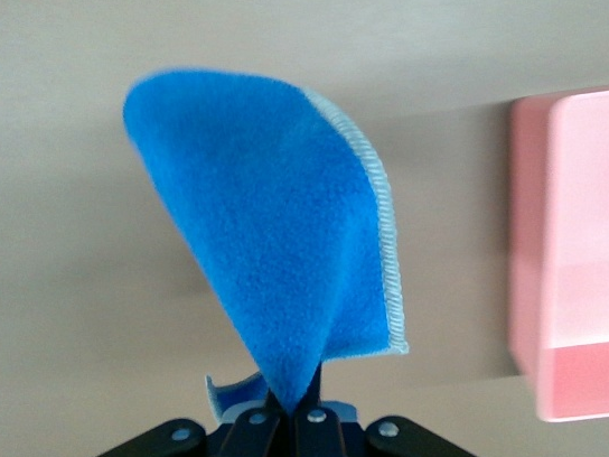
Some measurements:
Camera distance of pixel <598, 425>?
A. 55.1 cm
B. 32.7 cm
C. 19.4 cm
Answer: A
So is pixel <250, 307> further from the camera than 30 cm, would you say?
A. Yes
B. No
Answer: B
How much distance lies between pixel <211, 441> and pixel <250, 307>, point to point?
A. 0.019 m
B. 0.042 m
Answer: B
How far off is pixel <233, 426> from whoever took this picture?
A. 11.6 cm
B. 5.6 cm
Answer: A
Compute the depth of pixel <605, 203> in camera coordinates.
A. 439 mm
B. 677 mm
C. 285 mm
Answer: A
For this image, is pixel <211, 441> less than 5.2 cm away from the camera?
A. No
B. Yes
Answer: A
